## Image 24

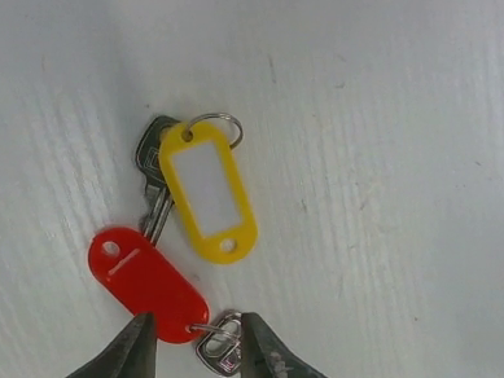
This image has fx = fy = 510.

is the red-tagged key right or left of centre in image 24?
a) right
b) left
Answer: b)
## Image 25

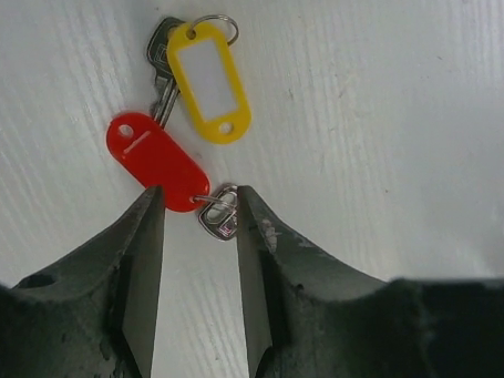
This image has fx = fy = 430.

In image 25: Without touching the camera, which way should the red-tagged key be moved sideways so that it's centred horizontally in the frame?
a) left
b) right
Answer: b)
